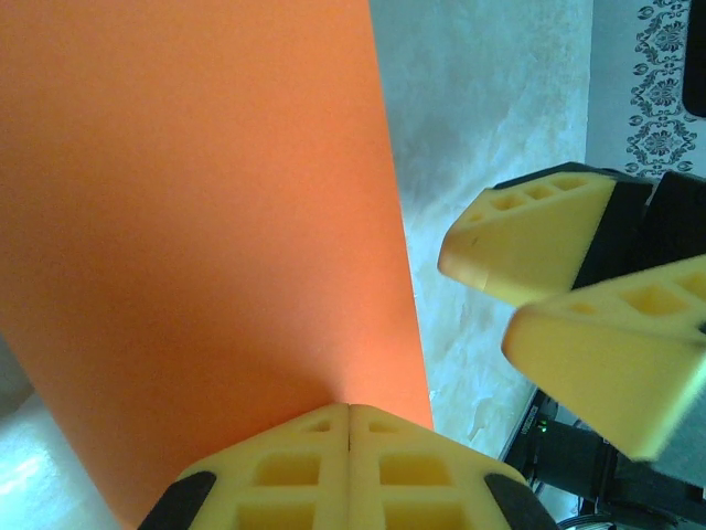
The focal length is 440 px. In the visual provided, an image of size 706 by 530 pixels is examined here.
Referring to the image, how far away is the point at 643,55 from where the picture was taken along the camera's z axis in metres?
0.51

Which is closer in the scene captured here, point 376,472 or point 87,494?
point 376,472

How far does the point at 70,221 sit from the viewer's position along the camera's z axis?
0.07 meters

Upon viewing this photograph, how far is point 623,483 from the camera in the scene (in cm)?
36.2

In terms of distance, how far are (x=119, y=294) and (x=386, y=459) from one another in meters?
0.06

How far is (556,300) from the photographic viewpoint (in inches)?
3.97

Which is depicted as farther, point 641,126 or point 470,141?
point 641,126

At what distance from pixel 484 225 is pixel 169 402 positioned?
0.346 ft

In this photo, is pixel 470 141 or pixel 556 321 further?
pixel 470 141

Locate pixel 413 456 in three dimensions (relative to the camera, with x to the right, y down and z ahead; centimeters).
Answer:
(1.1, 3.1, 7.2)

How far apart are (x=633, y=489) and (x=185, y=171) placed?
43.3 cm

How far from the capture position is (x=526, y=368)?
102 mm

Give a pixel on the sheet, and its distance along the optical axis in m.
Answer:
[200,199], 0.082 m

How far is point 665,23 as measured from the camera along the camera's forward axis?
48.7cm

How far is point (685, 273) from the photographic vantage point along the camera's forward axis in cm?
9.9

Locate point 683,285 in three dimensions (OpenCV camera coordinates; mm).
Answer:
(77, 4, 98)

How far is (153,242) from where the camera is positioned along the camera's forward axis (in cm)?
7.9

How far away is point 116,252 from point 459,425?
270mm
